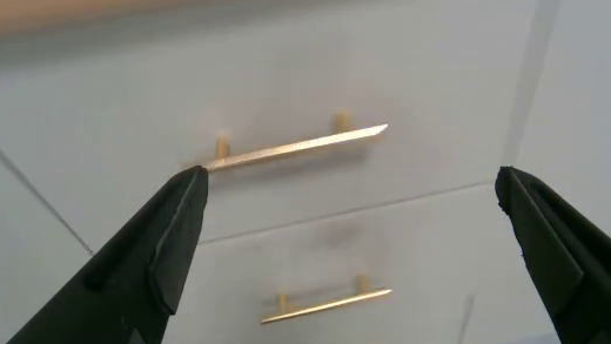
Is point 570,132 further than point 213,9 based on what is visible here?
Yes

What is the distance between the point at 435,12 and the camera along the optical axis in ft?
0.921

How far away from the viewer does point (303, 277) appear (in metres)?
0.470

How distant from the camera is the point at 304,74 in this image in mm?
299

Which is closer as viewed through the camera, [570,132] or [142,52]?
[142,52]

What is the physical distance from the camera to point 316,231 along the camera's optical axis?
16.54 inches

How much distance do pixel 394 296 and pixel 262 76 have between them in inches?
15.10

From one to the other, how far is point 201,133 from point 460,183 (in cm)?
27.0

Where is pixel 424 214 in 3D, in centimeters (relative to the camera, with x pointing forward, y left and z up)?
(43.1, -13.6, -4.8)

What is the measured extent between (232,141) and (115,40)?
0.110 m

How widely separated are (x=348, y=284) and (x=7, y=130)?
38.5 cm

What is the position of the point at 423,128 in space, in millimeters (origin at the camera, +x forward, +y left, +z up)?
(352, -109, 40)

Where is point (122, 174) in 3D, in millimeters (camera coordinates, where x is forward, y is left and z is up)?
(331, 153, -2)

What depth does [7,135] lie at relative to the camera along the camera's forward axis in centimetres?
29.4

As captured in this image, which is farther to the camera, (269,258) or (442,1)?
(269,258)

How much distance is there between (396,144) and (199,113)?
177 mm

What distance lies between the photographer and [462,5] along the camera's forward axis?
0.279 metres

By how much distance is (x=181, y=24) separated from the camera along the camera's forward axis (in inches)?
10.16

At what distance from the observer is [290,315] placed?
1.624 ft

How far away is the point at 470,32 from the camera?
11.62 inches

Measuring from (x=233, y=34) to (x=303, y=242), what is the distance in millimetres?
238
